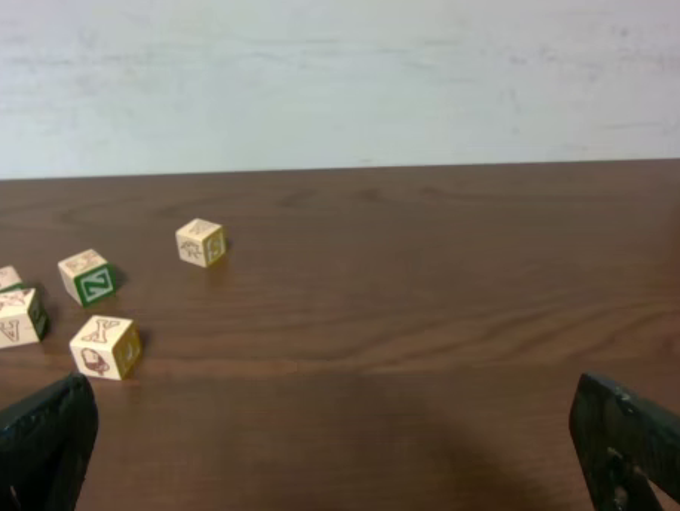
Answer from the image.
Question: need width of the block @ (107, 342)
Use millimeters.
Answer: Approximately 44 millimeters.

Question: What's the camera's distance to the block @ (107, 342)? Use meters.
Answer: Estimated at 0.307 meters.

